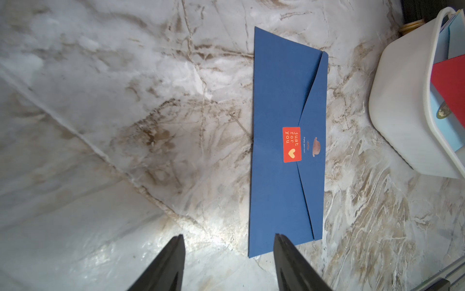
Input: Scanning the photo from top to bottom, which of the navy envelope at (289, 66) or the orange sticker at (291, 132) would you reach first? Answer in JSON.
Output: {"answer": "the navy envelope"}
Input: With y growing downward, would a filter keeping objects whose y is smaller than the y of the orange sticker at (291, 132) keep the navy envelope at (289, 66)? Answer in JSON.
Output: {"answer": "yes"}
